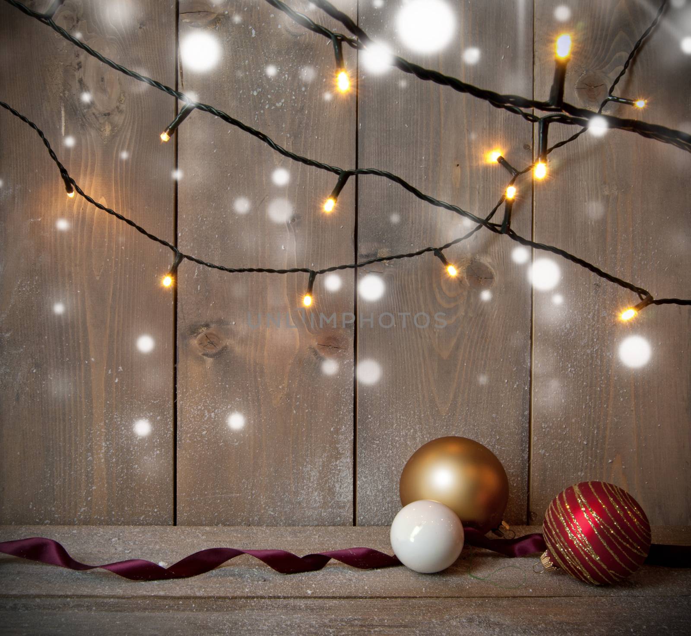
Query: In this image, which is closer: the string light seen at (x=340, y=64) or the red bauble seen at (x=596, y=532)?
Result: the string light
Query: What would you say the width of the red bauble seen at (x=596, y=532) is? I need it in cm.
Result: 6.2 centimetres
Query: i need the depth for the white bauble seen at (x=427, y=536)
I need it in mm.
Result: 452 millimetres
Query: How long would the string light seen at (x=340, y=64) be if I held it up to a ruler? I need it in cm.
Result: 2.7 centimetres
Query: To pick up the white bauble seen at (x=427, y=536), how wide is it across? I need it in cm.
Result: 4.2 centimetres
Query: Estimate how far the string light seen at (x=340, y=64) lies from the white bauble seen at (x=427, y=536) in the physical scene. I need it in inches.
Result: 10.5 inches
